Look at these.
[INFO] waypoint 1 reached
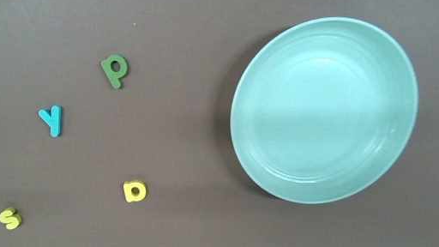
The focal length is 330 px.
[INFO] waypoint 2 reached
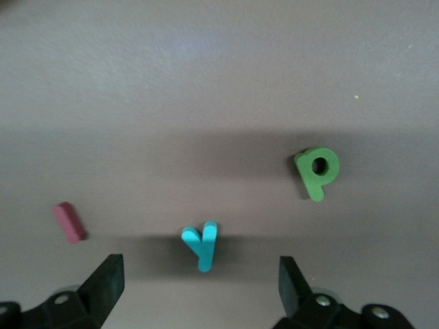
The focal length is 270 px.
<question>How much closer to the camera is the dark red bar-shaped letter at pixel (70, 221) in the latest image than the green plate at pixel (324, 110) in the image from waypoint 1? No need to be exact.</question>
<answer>19 cm</answer>
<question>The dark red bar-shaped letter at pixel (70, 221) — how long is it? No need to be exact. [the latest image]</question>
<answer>around 3 cm</answer>
